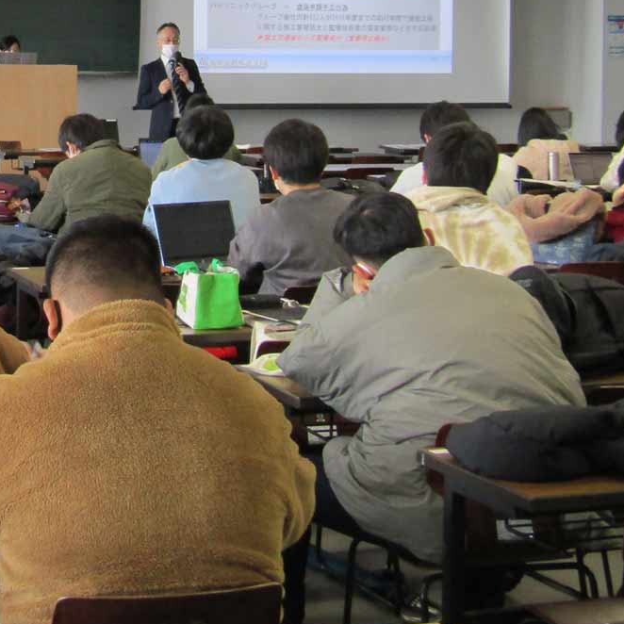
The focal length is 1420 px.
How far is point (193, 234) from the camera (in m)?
4.906
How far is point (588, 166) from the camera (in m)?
7.949
